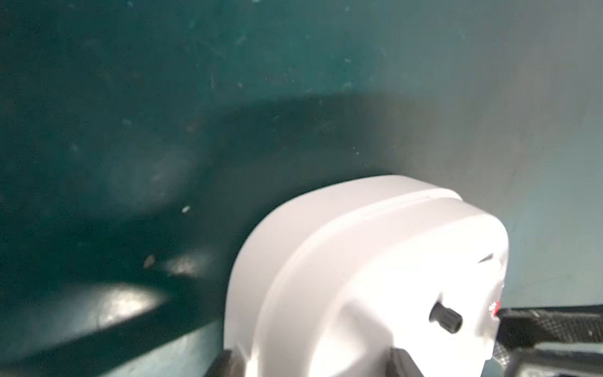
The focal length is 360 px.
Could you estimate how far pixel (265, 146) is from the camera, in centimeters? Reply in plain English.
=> Measured from the camera, pixel (265, 146) is 9.7 centimeters away.
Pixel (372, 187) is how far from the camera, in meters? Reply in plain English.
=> The range from the camera to pixel (372, 187) is 0.115 meters.
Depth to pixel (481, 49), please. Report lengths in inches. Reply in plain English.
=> The estimated depth of pixel (481, 49) from the camera is 5.6 inches.
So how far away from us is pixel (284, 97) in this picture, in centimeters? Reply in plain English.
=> The range from the camera to pixel (284, 97) is 9.5 centimeters.
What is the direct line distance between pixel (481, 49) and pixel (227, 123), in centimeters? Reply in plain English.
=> The 3D distance between pixel (481, 49) and pixel (227, 123) comes to 11.2 centimeters.
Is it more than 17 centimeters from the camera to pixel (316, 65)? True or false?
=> false
